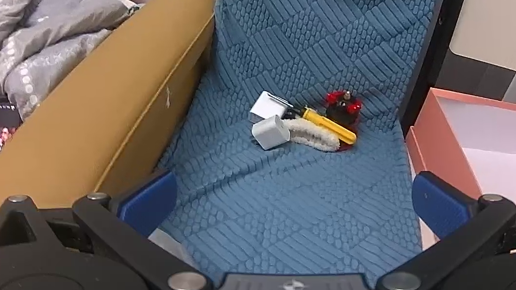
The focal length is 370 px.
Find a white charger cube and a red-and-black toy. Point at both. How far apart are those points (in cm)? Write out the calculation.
White charger cube: at (268, 132), depth ≈ 54.2 cm
Red-and-black toy: at (343, 106), depth ≈ 57.9 cm
Gap across the image ≈ 12.2 cm
Depth gap = 57.9 - 54.2 = 3.7 cm
Straight-line distance = √(gap across the image² + depth gap²) = √(12.2² + 3.7²) = 12.7 cm
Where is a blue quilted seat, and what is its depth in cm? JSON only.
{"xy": [296, 202], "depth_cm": 48.3}
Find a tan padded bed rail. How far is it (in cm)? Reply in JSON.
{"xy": [68, 135], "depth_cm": 30.7}
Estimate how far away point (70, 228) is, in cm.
7.8
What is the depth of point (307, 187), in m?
0.512
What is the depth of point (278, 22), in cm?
57.3
